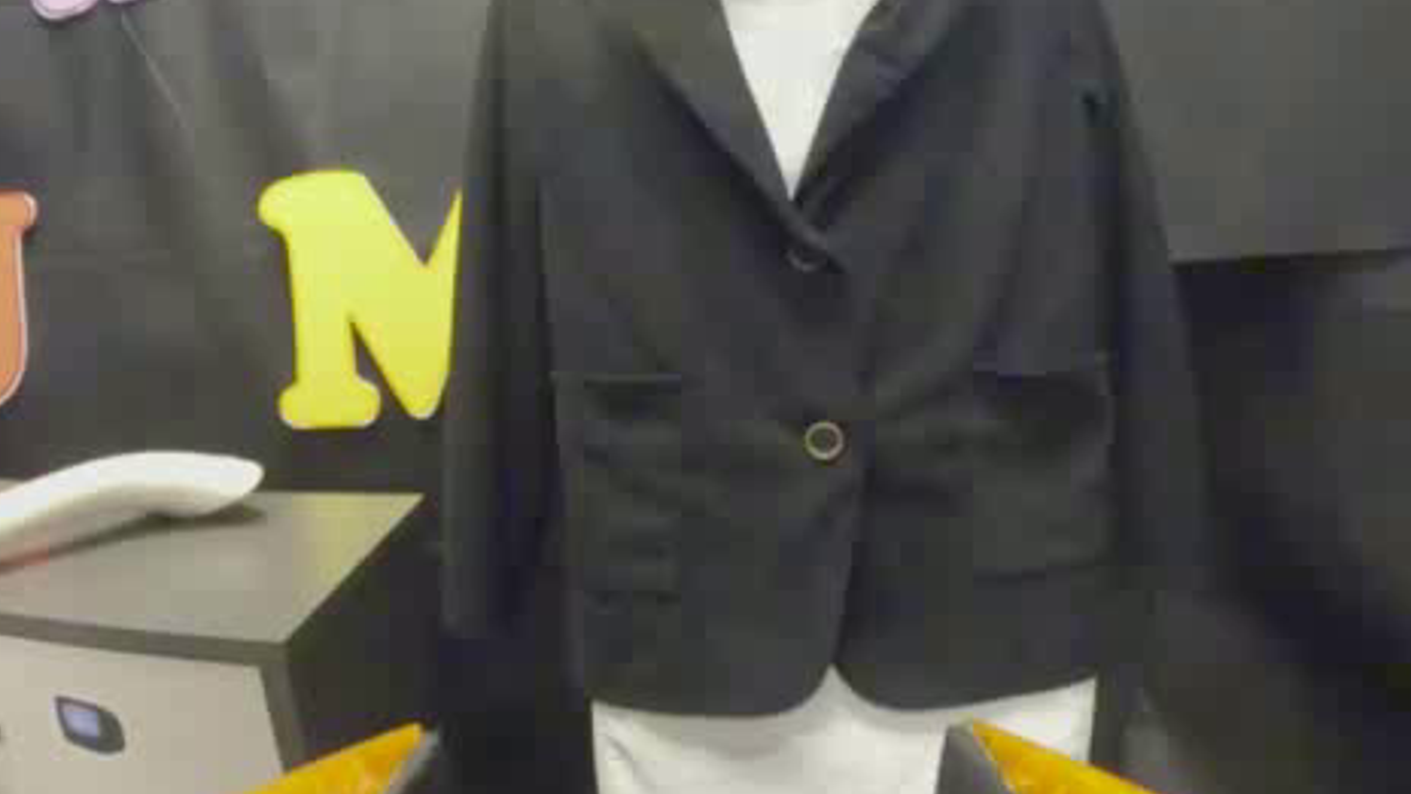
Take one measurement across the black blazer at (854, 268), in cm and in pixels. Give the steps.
Actual size ~ 47.1 cm
Endpoints: (458, 282), (1167, 258)
Size in pixels = sqrt((1167 - 458)**2 + (282 - 258)**2) = 709 px
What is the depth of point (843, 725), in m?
0.586
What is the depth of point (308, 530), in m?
0.634
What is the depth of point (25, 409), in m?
1.019
